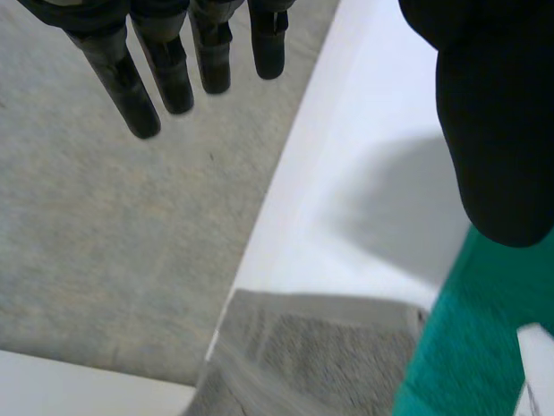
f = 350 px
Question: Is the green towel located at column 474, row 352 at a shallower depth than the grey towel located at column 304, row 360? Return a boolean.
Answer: true

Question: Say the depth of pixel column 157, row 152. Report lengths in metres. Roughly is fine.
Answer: 0.51 metres

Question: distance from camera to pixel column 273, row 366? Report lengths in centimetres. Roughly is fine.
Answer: 28 centimetres

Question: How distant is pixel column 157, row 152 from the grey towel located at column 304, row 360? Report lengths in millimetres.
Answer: 382 millimetres

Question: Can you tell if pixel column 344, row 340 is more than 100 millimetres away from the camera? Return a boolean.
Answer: true

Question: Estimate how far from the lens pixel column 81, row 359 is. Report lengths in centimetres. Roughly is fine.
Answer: 52 centimetres

